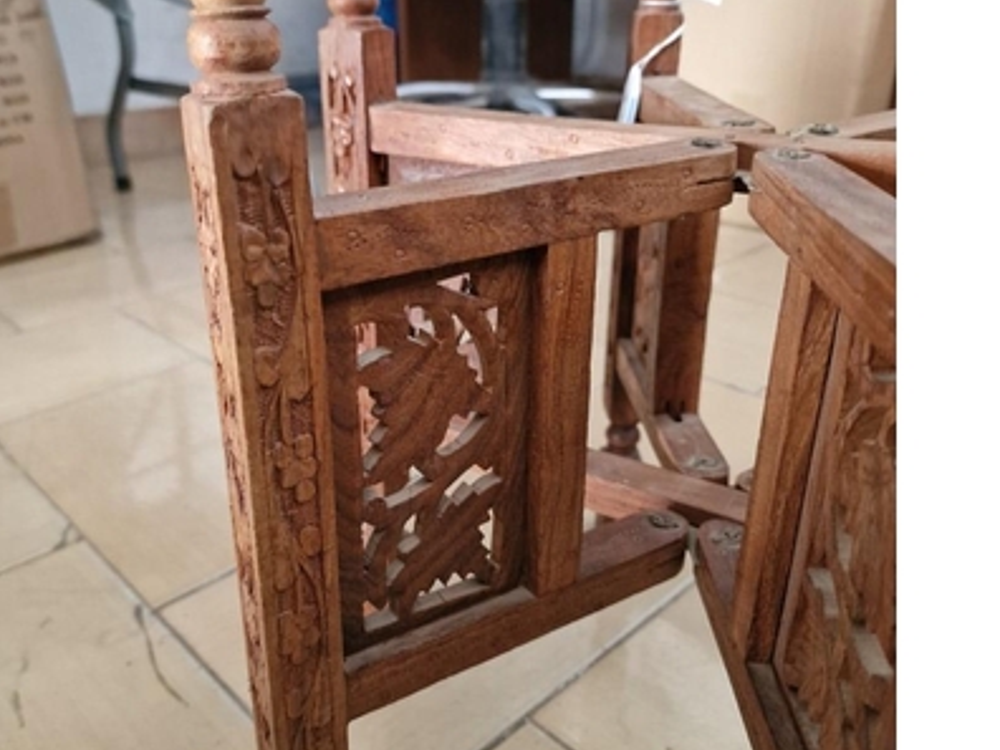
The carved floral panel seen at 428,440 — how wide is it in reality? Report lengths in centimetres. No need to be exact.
7 cm.
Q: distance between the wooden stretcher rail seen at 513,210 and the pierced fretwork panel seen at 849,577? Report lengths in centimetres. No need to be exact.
17 cm.
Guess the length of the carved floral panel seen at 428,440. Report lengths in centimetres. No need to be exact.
14 cm.
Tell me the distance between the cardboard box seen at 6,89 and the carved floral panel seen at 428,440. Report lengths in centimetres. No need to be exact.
105 cm.
